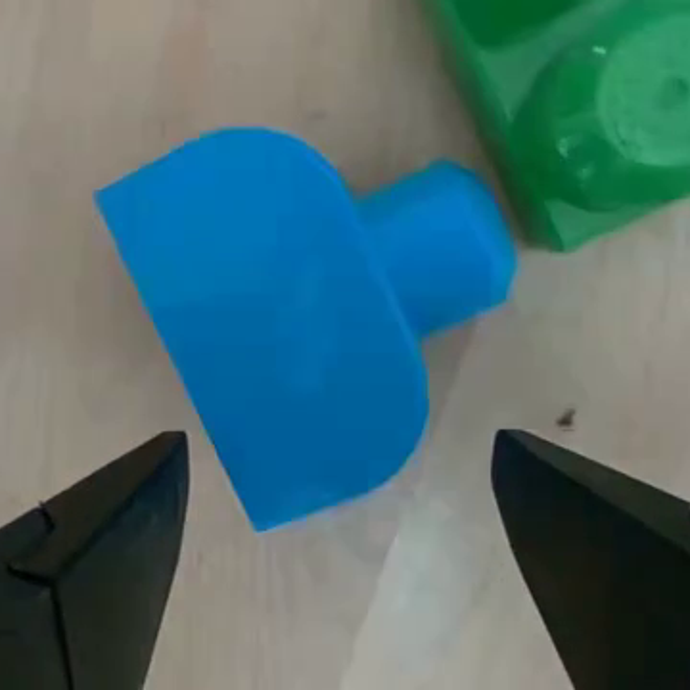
Measure the gap from the fingertips to the green block at (610, 106). Use a full sentence.
From the fingertips, the distance to the green block at (610, 106) comes to 6.7 centimeters.
Which side of the fingers is the small blue plastic block at (267, 317) on, and how far over? Use a full sentence.
I need to move sideways to line up with the small blue plastic block at (267, 317), and the move is 1.2 centimeters left.
Wrist camera view: which way, up or down, to aim the gripper at the small blue plastic block at (267, 317)? Use a full sentence.
Pointing the TCP at the small blue plastic block at (267, 317) means moving it in the image up.
